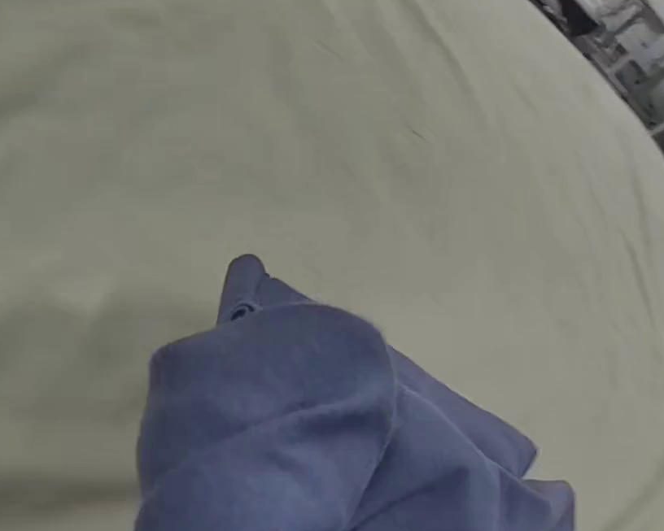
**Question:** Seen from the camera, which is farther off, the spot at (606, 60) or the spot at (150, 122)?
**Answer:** spot at (606, 60)

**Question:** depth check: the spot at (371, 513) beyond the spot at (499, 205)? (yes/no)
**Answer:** No

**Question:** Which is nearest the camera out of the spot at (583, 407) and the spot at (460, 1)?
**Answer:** spot at (583, 407)

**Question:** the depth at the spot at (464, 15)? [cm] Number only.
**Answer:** 51.8

